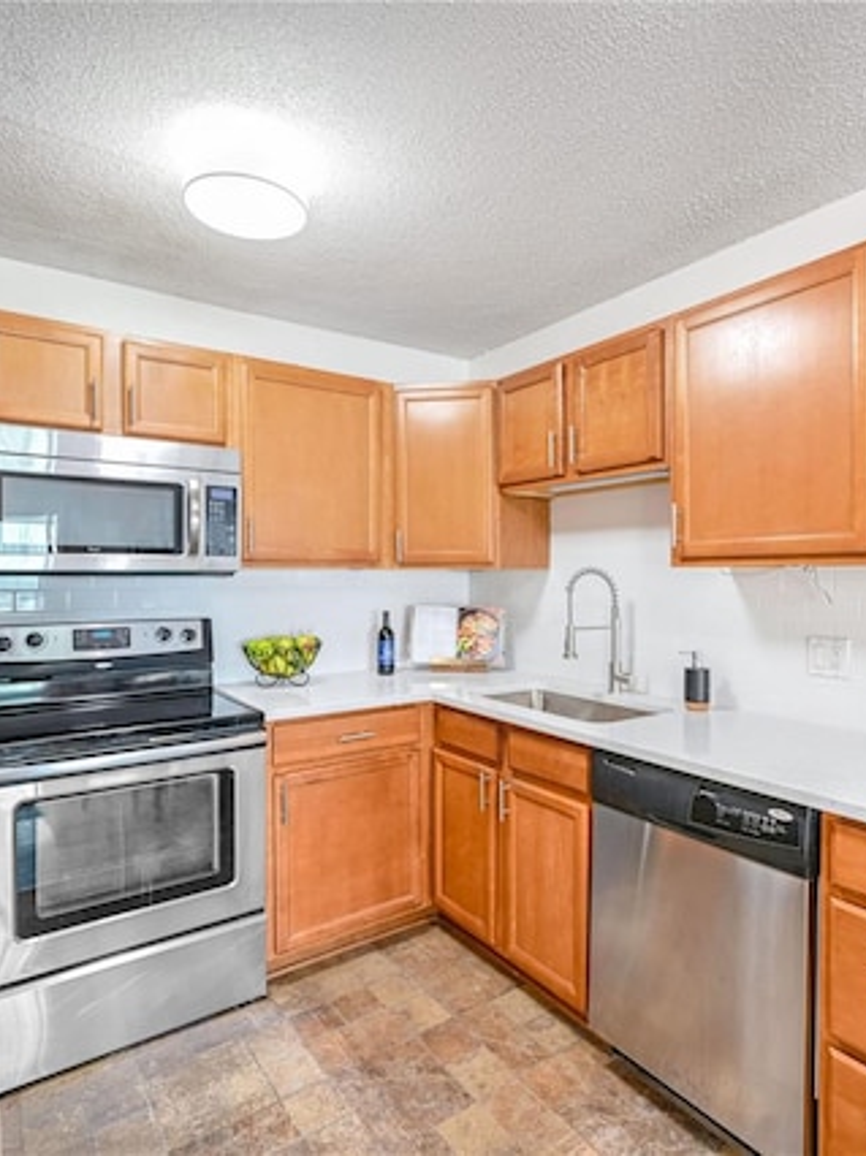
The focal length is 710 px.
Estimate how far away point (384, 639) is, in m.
3.162
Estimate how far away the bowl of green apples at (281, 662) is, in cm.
278.1
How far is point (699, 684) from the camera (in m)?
2.333
